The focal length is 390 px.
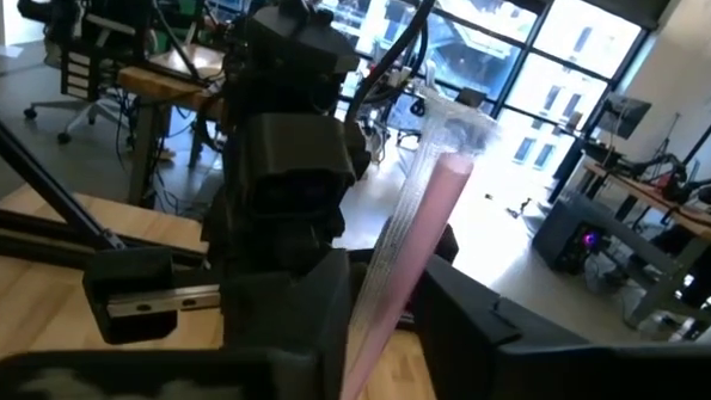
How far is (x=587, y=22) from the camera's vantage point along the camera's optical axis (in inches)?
174.05

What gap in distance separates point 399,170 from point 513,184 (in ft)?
4.87

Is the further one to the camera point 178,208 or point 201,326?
point 178,208

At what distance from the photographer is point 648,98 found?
4.17m

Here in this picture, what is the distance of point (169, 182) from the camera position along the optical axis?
237.8cm

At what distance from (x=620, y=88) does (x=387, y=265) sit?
18.056 ft

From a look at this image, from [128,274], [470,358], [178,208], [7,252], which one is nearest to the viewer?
[470,358]

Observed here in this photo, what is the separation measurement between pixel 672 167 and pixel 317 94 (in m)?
4.16

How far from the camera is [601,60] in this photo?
14.975 ft

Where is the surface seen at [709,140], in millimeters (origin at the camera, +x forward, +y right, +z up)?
(3535, 3205, 541)

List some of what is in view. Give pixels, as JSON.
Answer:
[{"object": "shaft", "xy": [377, 307]}]

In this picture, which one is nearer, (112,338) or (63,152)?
(112,338)

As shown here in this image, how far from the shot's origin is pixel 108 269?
164mm

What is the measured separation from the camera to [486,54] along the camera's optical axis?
4.60 meters

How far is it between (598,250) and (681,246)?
58.9 cm

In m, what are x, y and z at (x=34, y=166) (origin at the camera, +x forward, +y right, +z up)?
(0.464, -0.391, 0.041)

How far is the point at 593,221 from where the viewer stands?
124.89 inches

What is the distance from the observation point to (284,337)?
6.0cm
